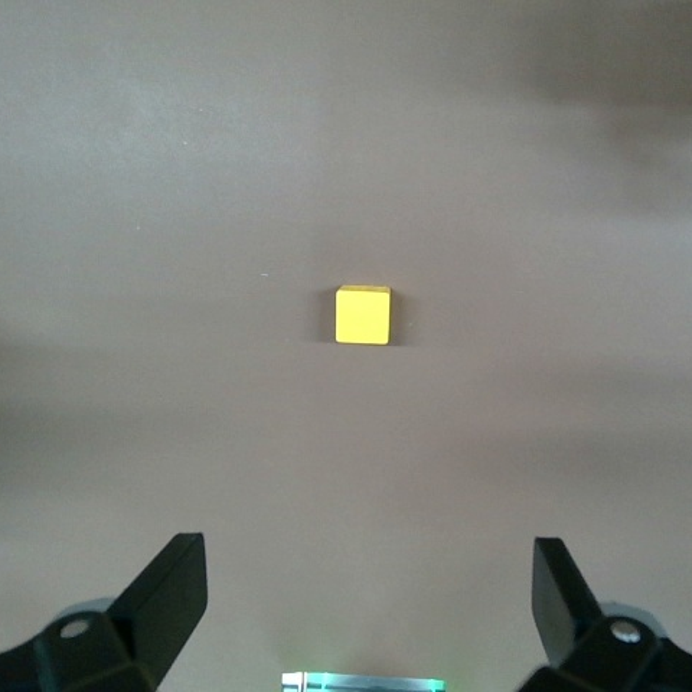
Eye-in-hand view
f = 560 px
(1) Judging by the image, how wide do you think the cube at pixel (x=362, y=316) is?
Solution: 5.4 centimeters
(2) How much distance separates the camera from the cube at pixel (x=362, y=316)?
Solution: 52.2 centimeters
